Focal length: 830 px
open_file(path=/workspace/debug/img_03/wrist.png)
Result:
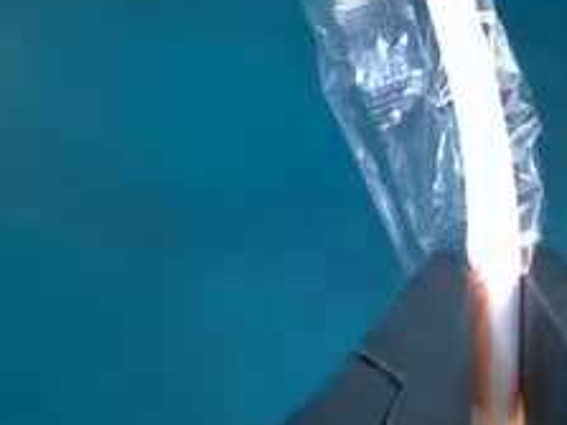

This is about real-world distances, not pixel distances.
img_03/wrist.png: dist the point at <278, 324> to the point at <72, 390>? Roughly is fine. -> 41 mm
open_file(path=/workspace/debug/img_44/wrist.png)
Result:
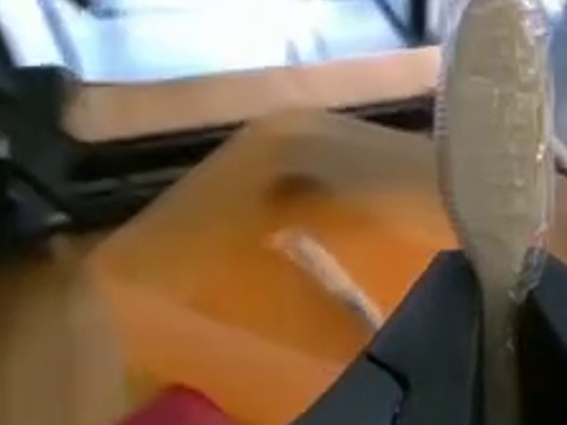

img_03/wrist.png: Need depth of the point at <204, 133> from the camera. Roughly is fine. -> 160 mm
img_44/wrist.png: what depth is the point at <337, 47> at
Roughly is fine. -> 2674 mm
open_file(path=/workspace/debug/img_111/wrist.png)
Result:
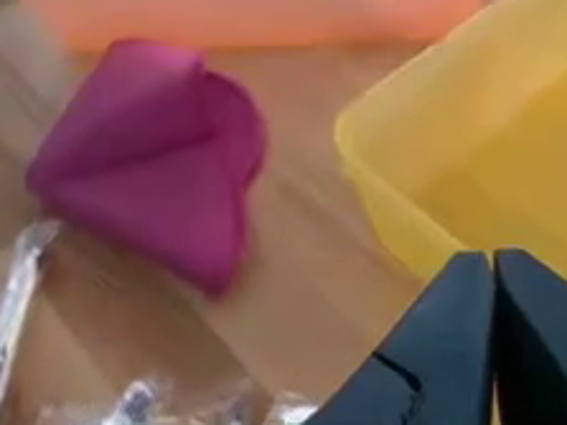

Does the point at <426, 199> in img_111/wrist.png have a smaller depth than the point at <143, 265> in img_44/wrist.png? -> yes
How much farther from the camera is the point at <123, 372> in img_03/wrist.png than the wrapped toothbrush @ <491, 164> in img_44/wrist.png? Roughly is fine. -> 74 mm
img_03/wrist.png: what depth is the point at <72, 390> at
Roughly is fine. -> 171 mm
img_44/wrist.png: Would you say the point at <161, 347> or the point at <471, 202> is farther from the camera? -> the point at <161, 347>
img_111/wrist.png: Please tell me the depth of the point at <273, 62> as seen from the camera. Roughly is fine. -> 442 mm
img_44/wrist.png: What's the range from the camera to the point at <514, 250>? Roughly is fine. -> 93 mm
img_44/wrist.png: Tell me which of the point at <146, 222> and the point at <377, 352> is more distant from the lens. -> the point at <146, 222>
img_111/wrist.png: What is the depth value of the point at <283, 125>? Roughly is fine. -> 413 mm
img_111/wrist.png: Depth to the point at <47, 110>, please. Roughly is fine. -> 452 mm
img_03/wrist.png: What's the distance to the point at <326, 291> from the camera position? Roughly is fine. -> 167 mm
